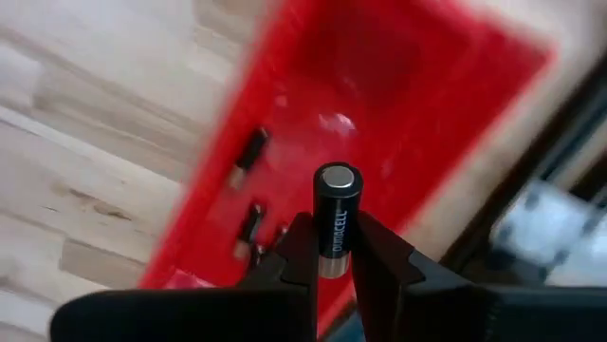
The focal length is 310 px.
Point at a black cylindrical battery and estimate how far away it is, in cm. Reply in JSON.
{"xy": [338, 214], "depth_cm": 8.4}
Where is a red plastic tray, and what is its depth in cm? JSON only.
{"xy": [380, 104], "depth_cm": 22.0}
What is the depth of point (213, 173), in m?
0.24
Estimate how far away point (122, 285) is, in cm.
28.2
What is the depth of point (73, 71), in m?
0.21
